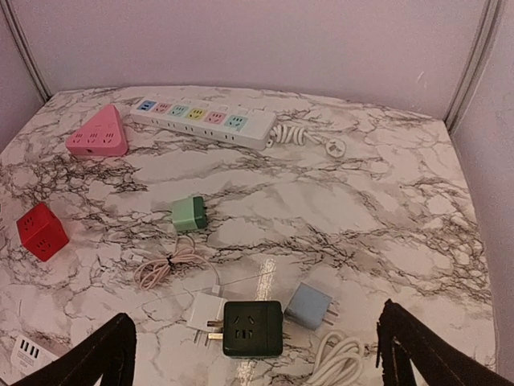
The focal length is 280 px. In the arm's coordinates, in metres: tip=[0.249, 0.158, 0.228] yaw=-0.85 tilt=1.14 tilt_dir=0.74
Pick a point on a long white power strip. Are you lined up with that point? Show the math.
Long white power strip: pixel (236, 125)
Going straight down, the gripper lands at: (260, 366)
Error right in the picture ≈ -0.029 m
Error up in the picture ≈ 0.370 m
Picture right, in the arm's axes = (cos(yaw), sin(yaw)) = (cos(-0.85), sin(-0.85)) = (0.660, -0.751)
Picture up, in the arm's axes = (-sin(yaw), cos(yaw)) = (0.751, 0.660)
Move = error right × picture right + error up × picture up = -0.029 × (0.660, -0.751) + 0.370 × (0.751, 0.660) = (0.259, 0.266) m
New position = tip + move = (0.249, 0.158) + (0.259, 0.266) = (0.508, 0.424) m
Distance to move = √(0.259² + 0.266²) = 0.371 m
Lined up (within 0.02 m)? 0.371 ≥ 0.02, so no
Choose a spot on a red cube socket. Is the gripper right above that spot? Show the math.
Red cube socket: pixel (43, 236)
Going straight down, the gripper lands at: (260, 366)
Error right in the picture ≈ -0.315 m
Error up in the picture ≈ 0.143 m
Picture right, in the arm's axes = (cos(yaw), sin(yaw)) = (cos(-0.85), sin(-0.85)) = (0.660, -0.751)
Picture up, in the arm's axes = (-sin(yaw), cos(yaw)) = (0.751, 0.660)
Move = error right × picture right + error up × picture up = -0.315 × (0.660, -0.751) + 0.143 × (0.751, 0.660) = (-0.101, 0.331) m
New position = tip + move = (0.249, 0.158) + (-0.101, 0.331) = (0.148, 0.489) m
Distance to move = √((-0.101)² + 0.331²) = 0.346 m
Lined up (within 0.02 m)? 0.346 ≥ 0.02, so no
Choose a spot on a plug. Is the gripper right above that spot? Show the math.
Plug: pixel (252, 323)
Going straight down, the gripper lands at: (260, 366)
Error right in the picture ≈ -0.005 m
Error up in the picture ≈ 0.039 m
Picture right, in the arm's axes = (cos(yaw), sin(yaw)) = (cos(-0.85), sin(-0.85)) = (0.660, -0.751)
Picture up, in the arm's axes = (-sin(yaw), cos(yaw)) = (0.751, 0.660)
Move = error right × picture right + error up × picture up = -0.005 × (0.660, -0.751) + 0.039 × (0.751, 0.660) = (0.026, 0.029) m
New position = tip + move = (0.249, 0.158) + (0.026, 0.029) = (0.275, 0.187) m
Distance to move = √(0.026² + 0.029²) = 0.039 m
Lined up (within 0.02 m)? 0.039 ≥ 0.02, so no
